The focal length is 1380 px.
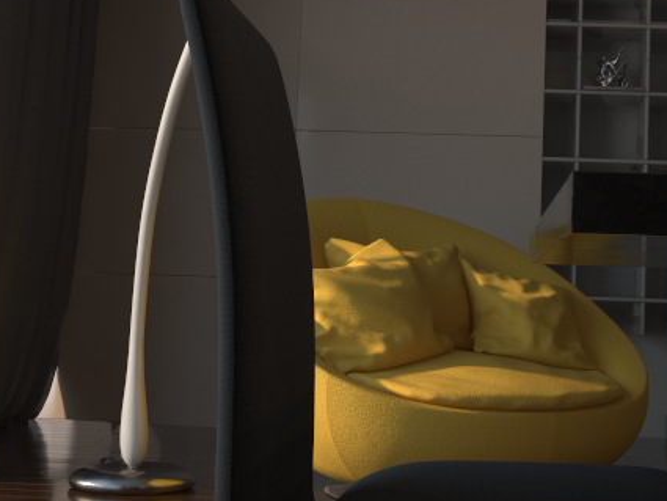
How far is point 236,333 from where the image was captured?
3.99 feet

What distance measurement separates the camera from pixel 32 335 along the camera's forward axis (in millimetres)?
6259

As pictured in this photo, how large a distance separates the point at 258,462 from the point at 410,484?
231mm

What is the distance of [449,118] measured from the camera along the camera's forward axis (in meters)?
6.41

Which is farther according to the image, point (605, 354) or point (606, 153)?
point (606, 153)

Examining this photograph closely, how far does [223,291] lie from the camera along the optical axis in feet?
4.02

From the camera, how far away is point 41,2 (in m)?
5.62

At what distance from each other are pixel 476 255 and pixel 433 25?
1610mm

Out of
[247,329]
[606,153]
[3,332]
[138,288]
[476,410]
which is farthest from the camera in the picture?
[606,153]

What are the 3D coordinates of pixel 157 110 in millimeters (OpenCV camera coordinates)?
(-836, -673, 6687)

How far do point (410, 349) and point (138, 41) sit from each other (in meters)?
2.94

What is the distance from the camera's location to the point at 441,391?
13.5 feet

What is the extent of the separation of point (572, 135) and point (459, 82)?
68 cm

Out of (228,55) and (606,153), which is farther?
(606,153)

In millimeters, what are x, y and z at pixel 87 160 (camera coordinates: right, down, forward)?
(-1180, -437, 6779)

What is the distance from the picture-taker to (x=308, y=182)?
6479 millimetres

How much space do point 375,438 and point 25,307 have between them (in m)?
2.38

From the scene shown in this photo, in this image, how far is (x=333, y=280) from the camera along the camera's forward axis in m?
4.38

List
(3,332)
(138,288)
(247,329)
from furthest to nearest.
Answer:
1. (3,332)
2. (138,288)
3. (247,329)

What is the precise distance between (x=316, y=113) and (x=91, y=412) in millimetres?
1766

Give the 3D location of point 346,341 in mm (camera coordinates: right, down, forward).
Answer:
(42, 280, 4335)

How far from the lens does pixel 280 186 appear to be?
136 centimetres

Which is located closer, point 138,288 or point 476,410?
point 476,410
